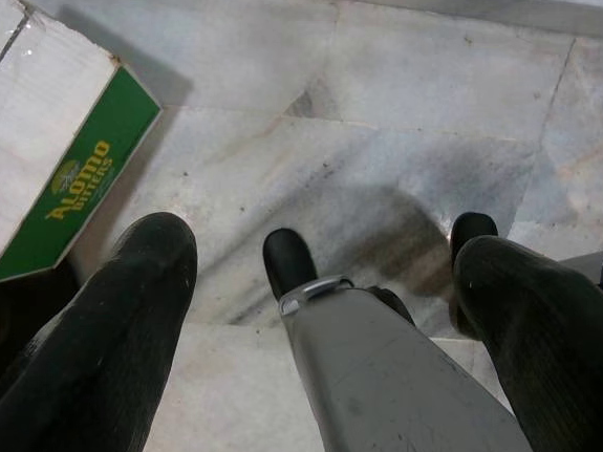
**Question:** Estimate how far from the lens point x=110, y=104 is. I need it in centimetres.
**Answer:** 45.4 cm.

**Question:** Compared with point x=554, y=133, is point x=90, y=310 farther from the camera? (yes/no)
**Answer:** No.

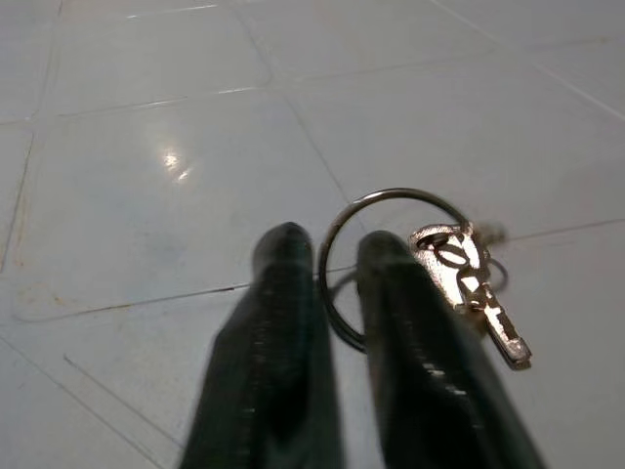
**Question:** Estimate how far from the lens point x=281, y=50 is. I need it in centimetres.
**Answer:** 22.3 cm.

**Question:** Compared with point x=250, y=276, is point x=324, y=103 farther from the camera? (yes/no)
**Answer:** Yes.

